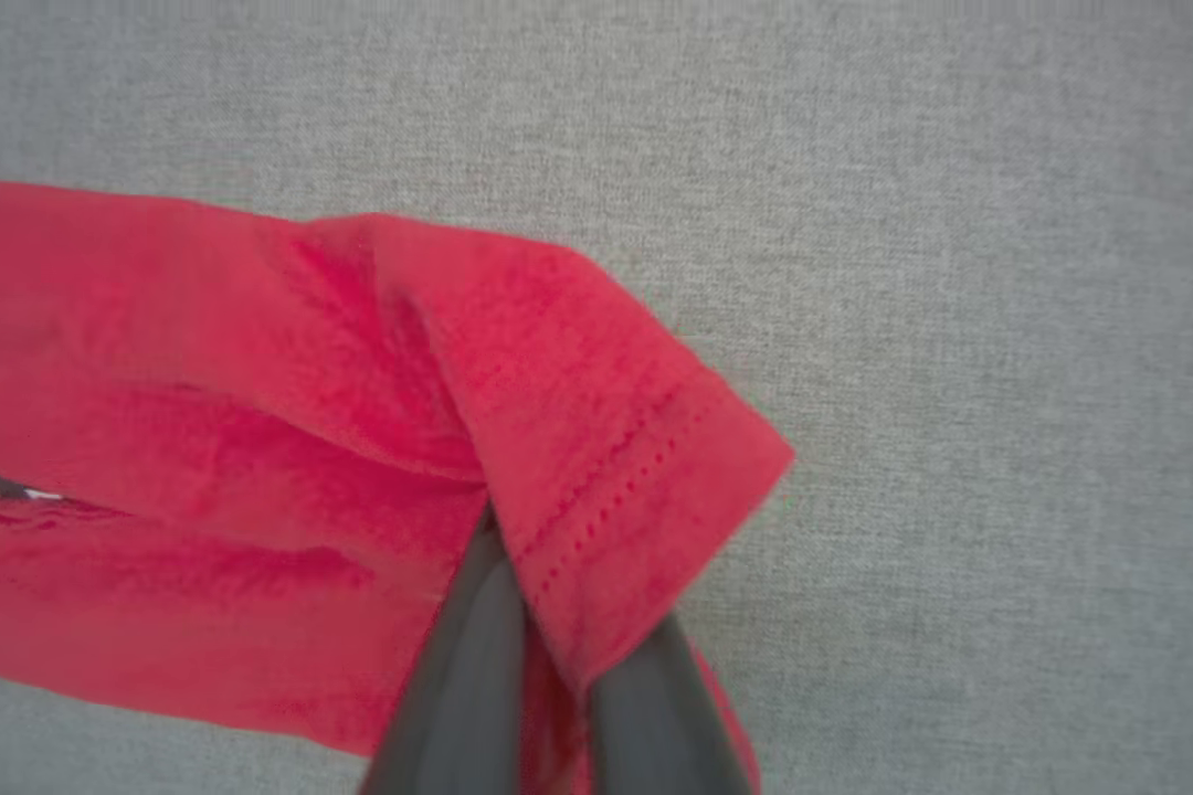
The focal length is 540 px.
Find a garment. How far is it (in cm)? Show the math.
Pixel: (161, 388)
Edge pixels: (222, 724), (330, 218)
Size in the image = √((330 - 222)² + (724 - 218)²) = 517 px
True size ≈ 14.4 cm
Depth = focal length · true size / size in the image = 540 · 14.4 / 517 = 15.0 cm
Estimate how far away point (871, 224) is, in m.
0.130
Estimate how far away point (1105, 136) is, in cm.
12.6
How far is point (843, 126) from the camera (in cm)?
13.2
